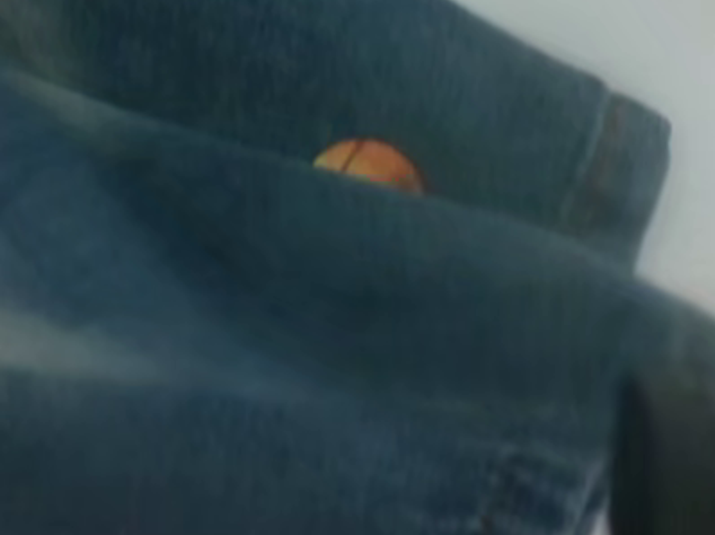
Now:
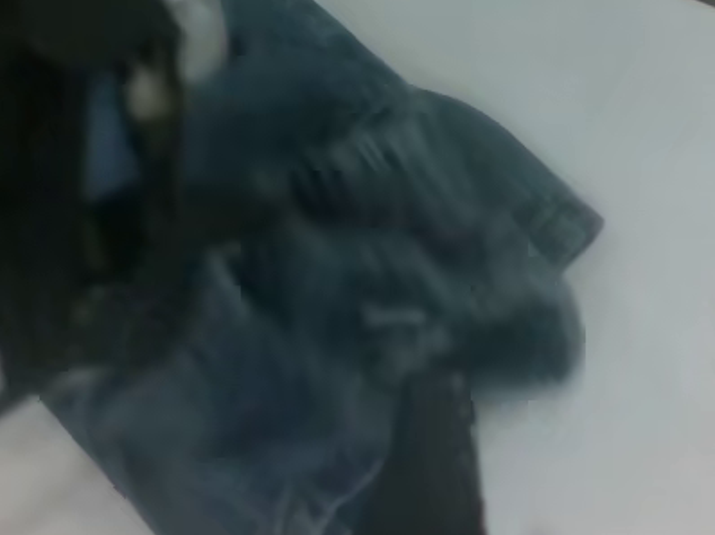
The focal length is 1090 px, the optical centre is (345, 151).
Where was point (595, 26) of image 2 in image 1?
out of view
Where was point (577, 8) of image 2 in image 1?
out of view
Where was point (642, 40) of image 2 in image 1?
out of view
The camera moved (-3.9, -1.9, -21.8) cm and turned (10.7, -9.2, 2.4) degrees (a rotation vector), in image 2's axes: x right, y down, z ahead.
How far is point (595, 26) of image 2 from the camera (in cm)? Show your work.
In image 1: out of view, so can't triangulate
Estimated depth ≈ 52.6 cm
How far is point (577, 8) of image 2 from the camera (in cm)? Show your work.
In image 1: out of view, so can't triangulate
Estimated depth ≈ 53.1 cm
